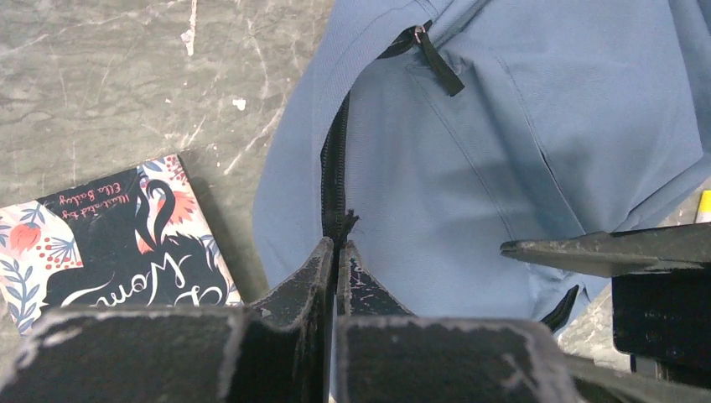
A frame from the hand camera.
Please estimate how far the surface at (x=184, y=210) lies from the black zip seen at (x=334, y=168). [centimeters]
Around 16.4 centimeters, point to point.
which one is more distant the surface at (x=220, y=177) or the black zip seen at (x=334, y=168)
The surface at (x=220, y=177), I'd say.
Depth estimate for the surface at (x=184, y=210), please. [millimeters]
Approximately 273 millimeters.
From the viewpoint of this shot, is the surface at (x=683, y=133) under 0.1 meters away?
no
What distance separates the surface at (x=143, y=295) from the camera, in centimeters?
Estimated at 25.3 centimeters.
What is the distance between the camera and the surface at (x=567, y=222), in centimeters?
The camera is 26.7 centimeters from the surface at (x=567, y=222).
